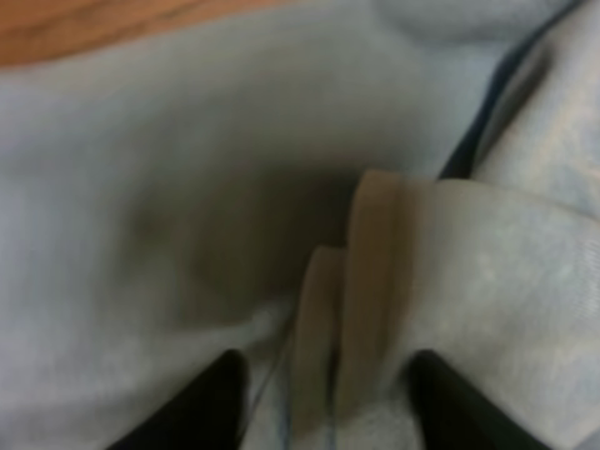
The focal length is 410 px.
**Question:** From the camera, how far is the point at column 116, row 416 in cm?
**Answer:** 11.9 cm, roughly.

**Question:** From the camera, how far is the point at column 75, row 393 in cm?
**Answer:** 11.6 cm, roughly.

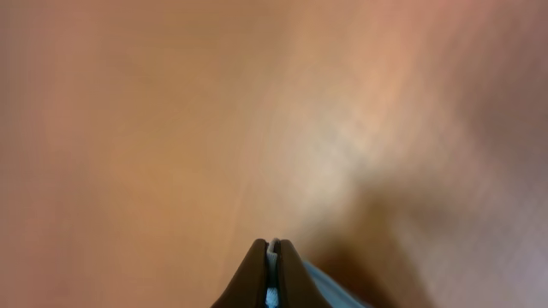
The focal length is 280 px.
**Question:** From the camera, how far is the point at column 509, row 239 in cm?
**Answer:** 13.7 cm, roughly.

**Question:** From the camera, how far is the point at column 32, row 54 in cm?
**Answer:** 33.2 cm, roughly.

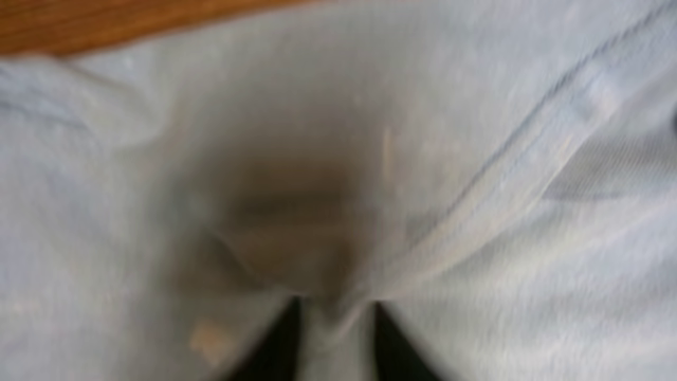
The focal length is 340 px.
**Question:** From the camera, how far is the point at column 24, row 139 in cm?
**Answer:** 11.1 cm, roughly.

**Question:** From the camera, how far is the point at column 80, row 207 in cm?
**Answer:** 11.3 cm, roughly.

